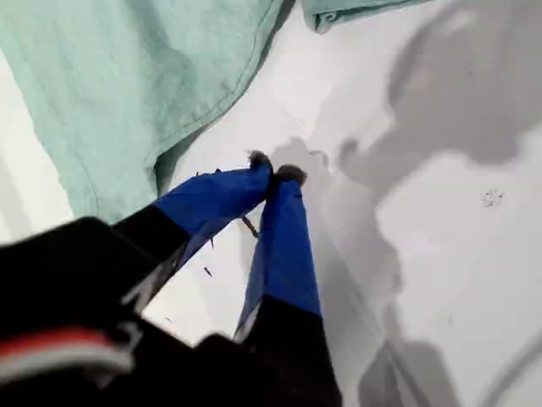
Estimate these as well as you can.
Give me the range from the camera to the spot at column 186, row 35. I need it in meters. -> About 0.223 meters from the camera.
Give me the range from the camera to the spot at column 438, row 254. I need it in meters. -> About 0.160 meters from the camera.
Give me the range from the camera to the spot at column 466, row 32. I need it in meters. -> About 0.148 meters from the camera.
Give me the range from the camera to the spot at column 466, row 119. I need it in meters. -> About 0.151 meters from the camera.
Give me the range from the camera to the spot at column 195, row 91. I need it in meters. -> About 0.223 meters from the camera.
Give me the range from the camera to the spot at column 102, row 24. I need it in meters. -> About 0.256 meters from the camera.
